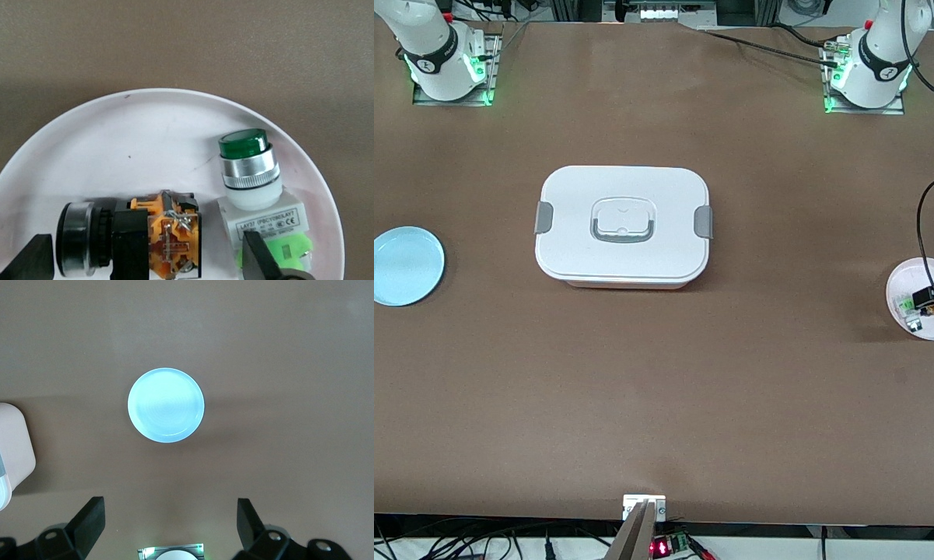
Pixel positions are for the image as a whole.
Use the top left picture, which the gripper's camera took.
How far ahead, along the approach direction, is the glossy pink plate at pixel (151, 124) from the gripper fingers? Answer in cm.
=> 0.6 centimetres
Gripper-to-orange switch at pixel (151, 240) alignment offset, please. Answer in cm.
=> right 0.2 centimetres and up 0.7 centimetres
how to center the jaws on the glossy pink plate at pixel (151, 124)? left or right, up or down, how much
Answer in cm.
=> right 0.1 centimetres and up 5.9 centimetres
